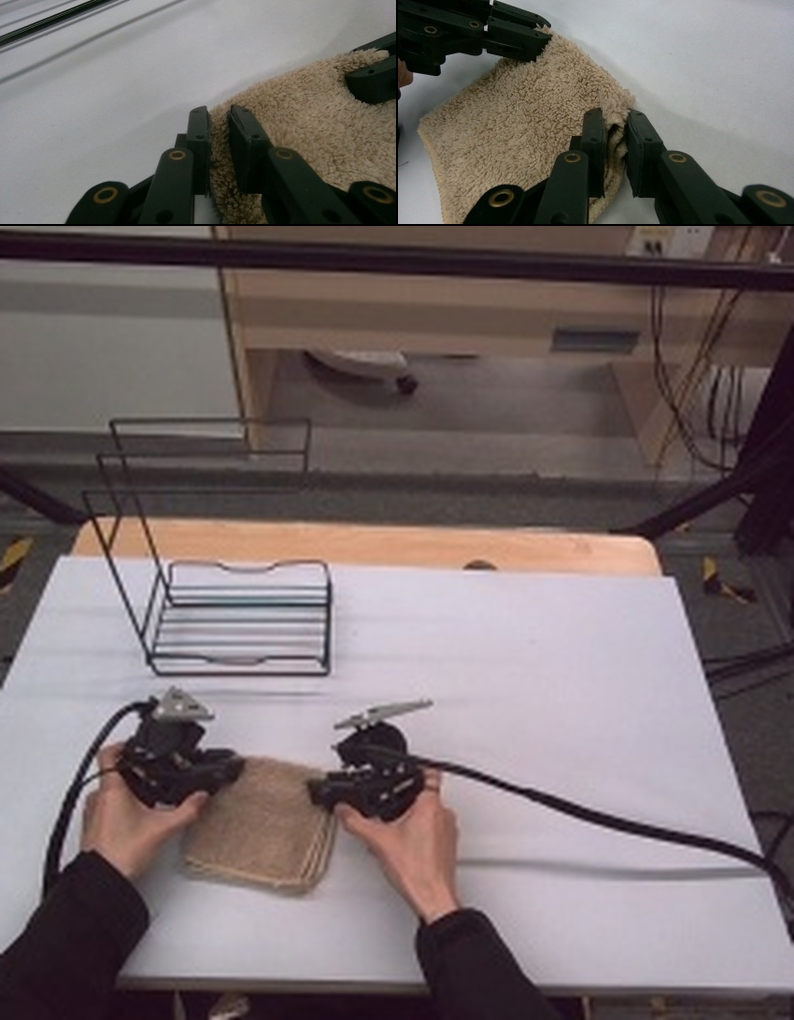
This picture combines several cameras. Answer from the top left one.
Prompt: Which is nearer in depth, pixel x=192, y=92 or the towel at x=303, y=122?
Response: The towel at x=303, y=122 sits closer.

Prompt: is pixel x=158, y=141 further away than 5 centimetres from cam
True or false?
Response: True.

